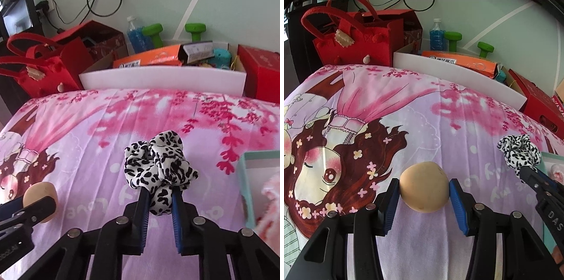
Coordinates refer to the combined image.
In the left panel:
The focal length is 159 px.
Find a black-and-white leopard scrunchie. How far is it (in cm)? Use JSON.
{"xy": [159, 165], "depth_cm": 11.4}
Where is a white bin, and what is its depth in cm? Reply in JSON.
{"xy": [163, 78], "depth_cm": 30.7}
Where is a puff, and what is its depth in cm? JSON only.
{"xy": [38, 194], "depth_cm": 13.1}
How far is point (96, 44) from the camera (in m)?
0.40
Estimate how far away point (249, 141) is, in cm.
19.2
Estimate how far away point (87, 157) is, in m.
0.20
